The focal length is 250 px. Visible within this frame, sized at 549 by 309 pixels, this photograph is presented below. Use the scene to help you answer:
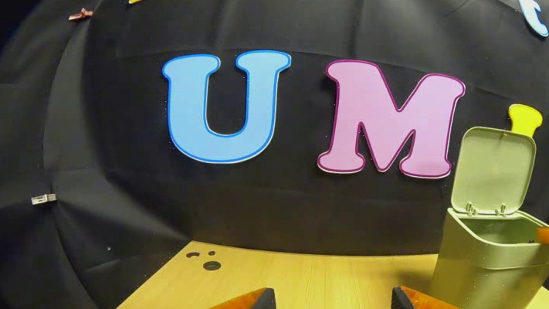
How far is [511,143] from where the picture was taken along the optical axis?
33.0 centimetres

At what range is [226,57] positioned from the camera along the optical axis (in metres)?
0.572

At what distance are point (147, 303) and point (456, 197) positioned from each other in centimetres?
75.5

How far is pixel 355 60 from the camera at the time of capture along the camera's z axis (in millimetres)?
527

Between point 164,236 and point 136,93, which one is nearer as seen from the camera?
point 136,93

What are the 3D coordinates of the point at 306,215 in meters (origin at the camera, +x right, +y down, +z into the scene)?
(0.082, 0.186, 0.639)

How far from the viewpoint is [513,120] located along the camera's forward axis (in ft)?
1.519

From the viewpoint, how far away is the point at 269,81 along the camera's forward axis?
56.7 centimetres

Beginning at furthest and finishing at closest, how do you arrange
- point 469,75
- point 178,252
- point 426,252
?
1. point 178,252
2. point 426,252
3. point 469,75

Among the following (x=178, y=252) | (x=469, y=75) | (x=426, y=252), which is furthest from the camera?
(x=178, y=252)

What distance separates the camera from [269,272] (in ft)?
1.978

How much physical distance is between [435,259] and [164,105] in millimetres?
941

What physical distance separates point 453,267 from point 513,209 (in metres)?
0.242

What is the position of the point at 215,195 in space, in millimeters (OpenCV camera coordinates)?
(-166, 122, 664)

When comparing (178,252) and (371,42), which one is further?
(178,252)

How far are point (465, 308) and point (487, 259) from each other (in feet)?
0.381

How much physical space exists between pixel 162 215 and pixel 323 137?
1.824 feet

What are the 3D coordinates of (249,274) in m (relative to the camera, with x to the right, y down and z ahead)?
(-0.084, 0.360, 0.594)

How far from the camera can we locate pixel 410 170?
55.6cm

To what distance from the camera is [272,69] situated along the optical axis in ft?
1.837

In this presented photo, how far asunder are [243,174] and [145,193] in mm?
341

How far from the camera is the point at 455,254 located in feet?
0.974

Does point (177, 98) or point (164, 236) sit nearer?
point (177, 98)
